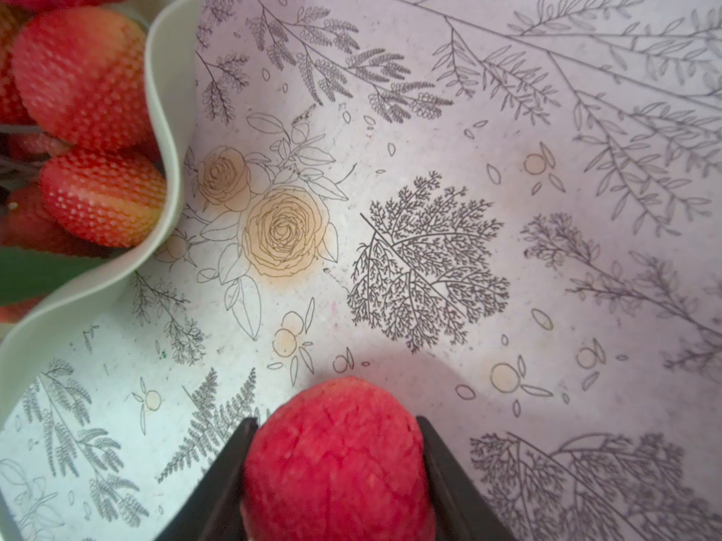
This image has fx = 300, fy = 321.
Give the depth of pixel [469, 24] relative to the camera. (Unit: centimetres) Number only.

12.6

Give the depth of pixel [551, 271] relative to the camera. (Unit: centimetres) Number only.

11.0

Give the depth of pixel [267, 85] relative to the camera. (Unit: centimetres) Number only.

13.8

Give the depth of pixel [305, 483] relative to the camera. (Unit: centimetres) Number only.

6.6

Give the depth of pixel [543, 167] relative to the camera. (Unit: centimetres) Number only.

11.4

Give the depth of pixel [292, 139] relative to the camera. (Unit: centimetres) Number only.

13.3

